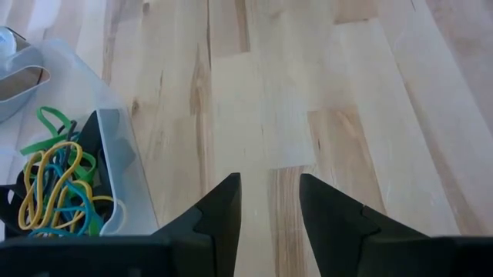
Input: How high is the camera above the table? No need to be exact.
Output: 206 mm.
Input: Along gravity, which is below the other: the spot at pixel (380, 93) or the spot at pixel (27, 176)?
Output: The spot at pixel (380, 93).
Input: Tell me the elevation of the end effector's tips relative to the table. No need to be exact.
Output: 97 mm.
